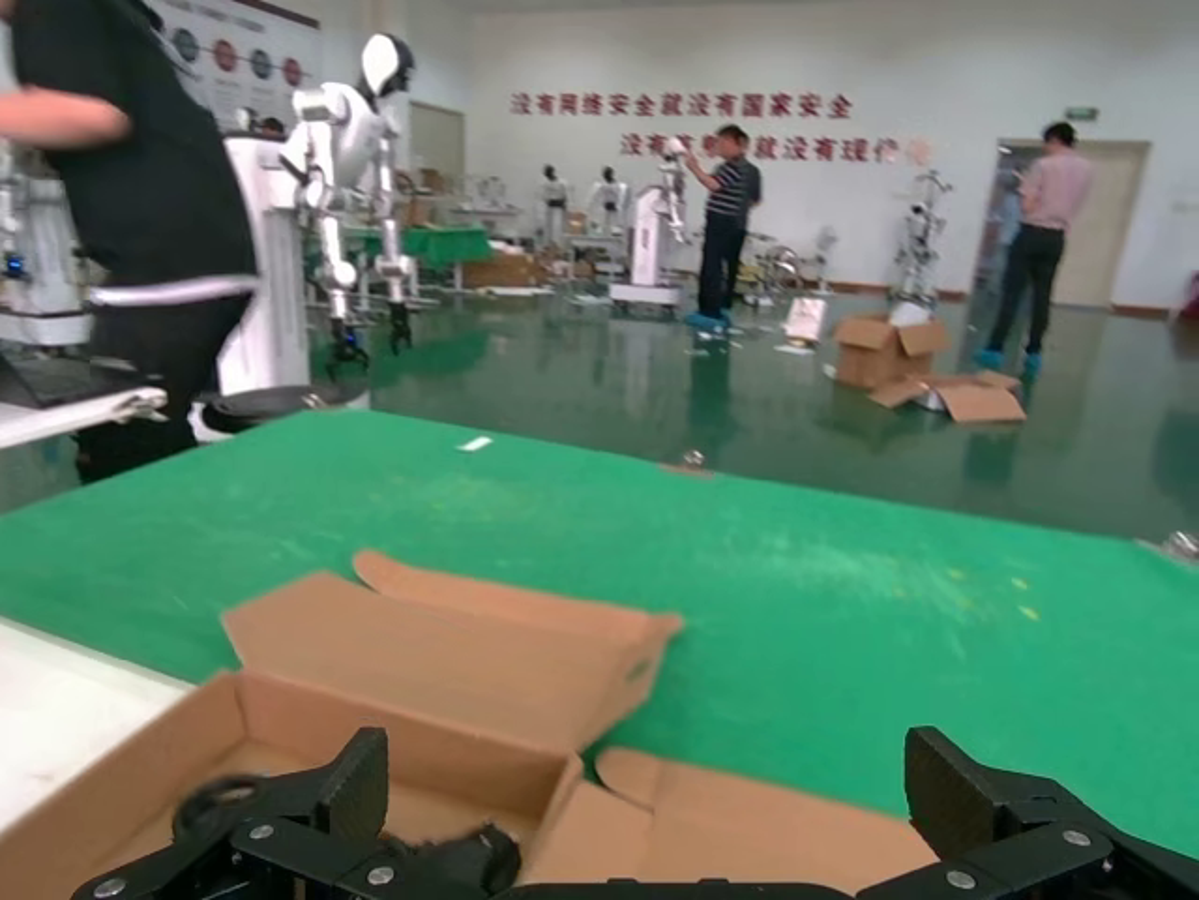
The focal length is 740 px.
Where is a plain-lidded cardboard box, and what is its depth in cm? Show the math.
Pixel: (881, 355)
Edges: (840, 352), (935, 352)
Size in the image = 935 - 840 = 95 px
True size ≈ 46.3 cm
Depth = focal length · true size / size in the image = 740 · 46.3 / 95 = 360.7 cm
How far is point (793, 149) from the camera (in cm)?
615.3
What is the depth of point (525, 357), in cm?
435.9
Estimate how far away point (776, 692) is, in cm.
53.9
